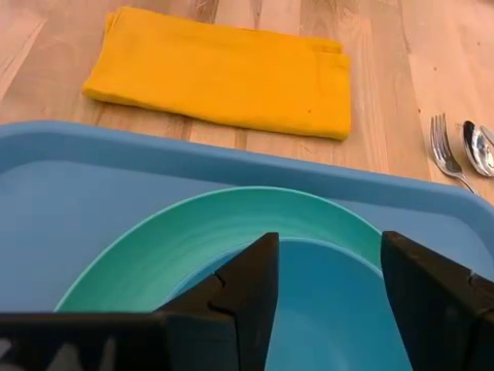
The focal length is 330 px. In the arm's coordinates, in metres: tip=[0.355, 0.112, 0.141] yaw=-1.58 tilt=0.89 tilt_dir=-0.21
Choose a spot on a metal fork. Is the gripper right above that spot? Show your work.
Metal fork: pixel (445, 160)
Spot straight below the gripper: (263, 312)
Error right in the image ≈ 0.185 m
Error up in the image ≈ 0.157 m
Image right, in the arm's axes = (cos(yaw), sin(yaw)) = (cos(-1.58), sin(-1.58)) = (-0.009, -1.000)
Image up, in the arm's axes = (-sin(yaw), cos(yaw)) = (1.000, -0.009)
Move = error right * image right + error up * image up = 0.185 * (-0.009, -1.000) + 0.157 * (1.000, -0.009) = (0.155, -0.186) m
New position = tip + move = (0.355, 0.112) + (0.155, -0.186) = (0.510, -0.074) m
Length of the move = sqrt(0.155^2 + (-0.186)^2) = 0.242 m
Lined up (within 0.02 m)? 0.242 >= 0.02, so no
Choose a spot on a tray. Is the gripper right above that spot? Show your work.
Tray: pixel (67, 180)
Spot straight below the gripper: (263, 312)
Error right in the image ≈ -0.148 m
Error up in the image ≈ 0.084 m
Image right, in the arm's axes = (cos(yaw), sin(yaw)) = (cos(-1.58), sin(-1.58)) = (-0.009, -1.000)
Image up, in the arm's axes = (-sin(yaw), cos(yaw)) = (1.000, -0.009)
Move = error right * image right + error up * image up = -0.148 * (-0.009, -1.000) + 0.084 * (1.000, -0.009) = (0.085, 0.147) m
New position = tip + move = (0.355, 0.112) + (0.085, 0.147) = (0.440, 0.259) m
Length of the move = sqrt(0.085^2 + 0.147^2) = 0.170 m
Lined up (within 0.02 m)? 0.170 >= 0.02, so no
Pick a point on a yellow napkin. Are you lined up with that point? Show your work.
Yellow napkin: pixel (250, 78)
Spot straight below the gripper: (263, 312)
Error right in the image ≈ -0.025 m
Error up in the image ≈ 0.210 m
Image right, in the arm's axes = (cos(yaw), sin(yaw)) = (cos(-1.58), sin(-1.58)) = (-0.009, -1.000)
Image up, in the arm's axes = (-sin(yaw), cos(yaw)) = (1.000, -0.009)
Move = error right * image right + error up * image up = -0.025 * (-0.009, -1.000) + 0.210 * (1.000, -0.009) = (0.210, 0.023) m
New position = tip + move = (0.355, 0.112) + (0.210, 0.023) = (0.565, 0.135) m
Length of the move = sqrt(0.210^2 + 0.023^2) = 0.211 m
Lined up (within 0.02 m)? 0.211 >= 0.02, so no
